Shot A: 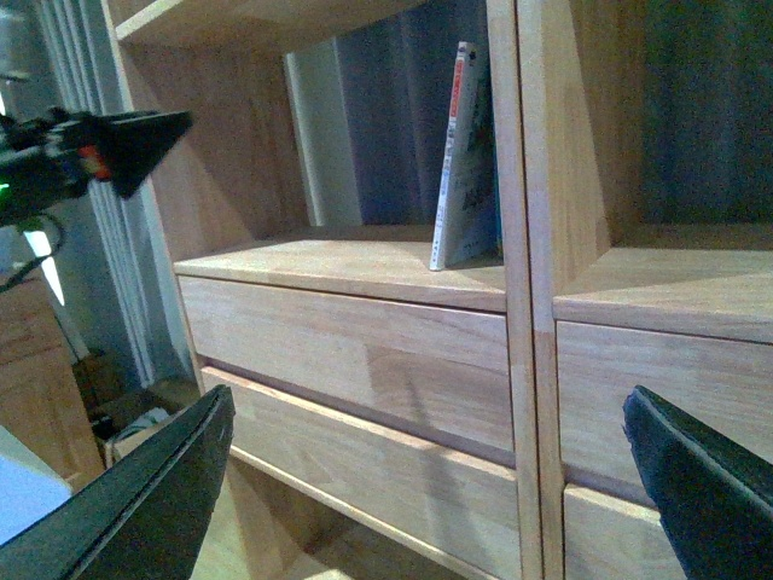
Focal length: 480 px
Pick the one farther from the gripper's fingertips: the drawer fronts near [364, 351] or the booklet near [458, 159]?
The drawer fronts.

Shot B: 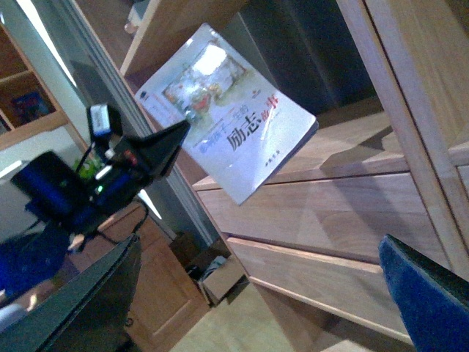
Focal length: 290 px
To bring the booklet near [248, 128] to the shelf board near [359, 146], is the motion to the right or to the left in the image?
Right.

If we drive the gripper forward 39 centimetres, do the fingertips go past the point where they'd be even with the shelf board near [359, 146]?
Yes.

